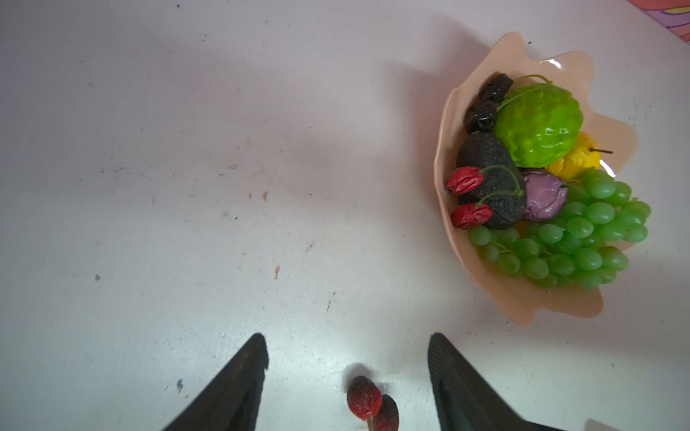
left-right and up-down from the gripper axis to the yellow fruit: right: 232 mm, up: 26 mm
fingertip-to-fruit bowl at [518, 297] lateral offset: right: 164 mm
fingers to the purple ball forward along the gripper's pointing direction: 154 mm
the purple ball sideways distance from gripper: right: 196 mm
